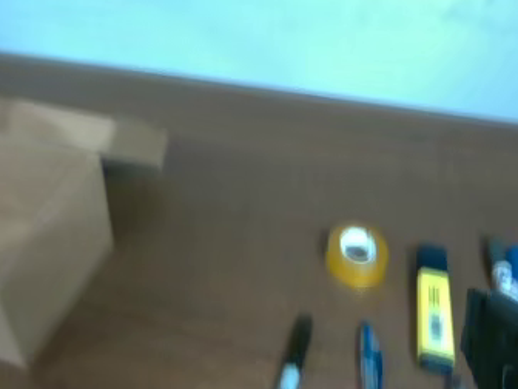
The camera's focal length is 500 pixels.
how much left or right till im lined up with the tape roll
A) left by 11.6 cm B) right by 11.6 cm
B)

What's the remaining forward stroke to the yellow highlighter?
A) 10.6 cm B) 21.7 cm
B)

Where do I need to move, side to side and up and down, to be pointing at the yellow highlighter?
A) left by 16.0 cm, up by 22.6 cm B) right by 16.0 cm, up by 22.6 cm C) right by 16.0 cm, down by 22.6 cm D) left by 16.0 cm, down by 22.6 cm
C)

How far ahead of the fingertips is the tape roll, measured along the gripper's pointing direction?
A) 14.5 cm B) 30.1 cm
B)

